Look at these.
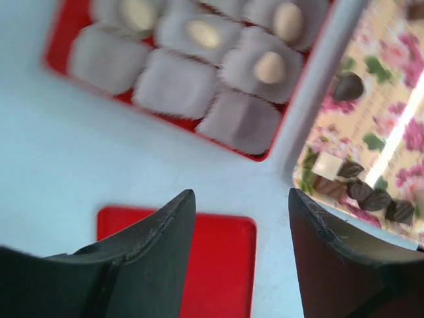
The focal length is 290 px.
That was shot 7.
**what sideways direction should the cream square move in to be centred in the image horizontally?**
left

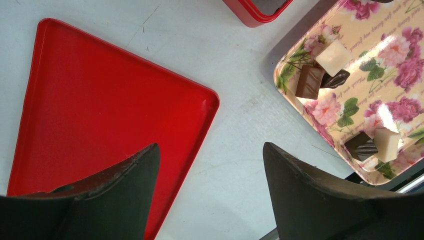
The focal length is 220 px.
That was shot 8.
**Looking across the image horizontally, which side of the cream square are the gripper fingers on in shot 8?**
left

